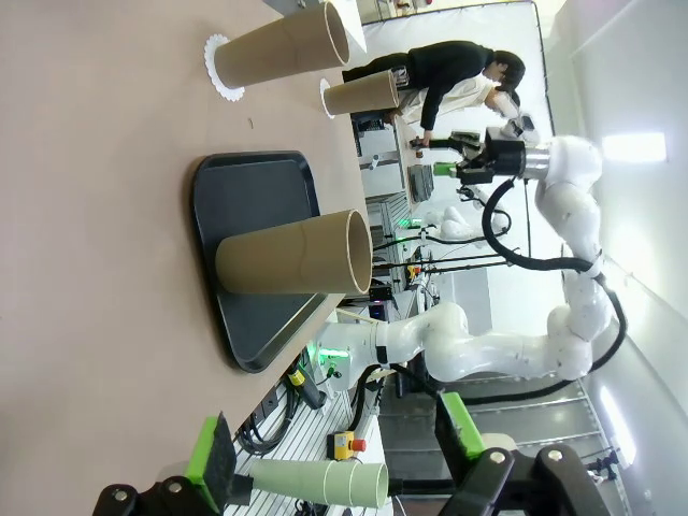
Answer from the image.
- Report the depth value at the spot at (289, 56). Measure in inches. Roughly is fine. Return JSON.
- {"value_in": 16}
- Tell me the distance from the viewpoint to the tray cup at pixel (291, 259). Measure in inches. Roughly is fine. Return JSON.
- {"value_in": 15}
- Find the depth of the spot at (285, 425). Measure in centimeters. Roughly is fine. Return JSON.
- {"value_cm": 79}
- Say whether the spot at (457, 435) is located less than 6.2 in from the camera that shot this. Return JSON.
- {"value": true}
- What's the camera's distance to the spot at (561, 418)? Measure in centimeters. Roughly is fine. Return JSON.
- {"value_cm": 352}
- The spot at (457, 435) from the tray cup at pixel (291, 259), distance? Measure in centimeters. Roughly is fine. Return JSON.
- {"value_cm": 29}
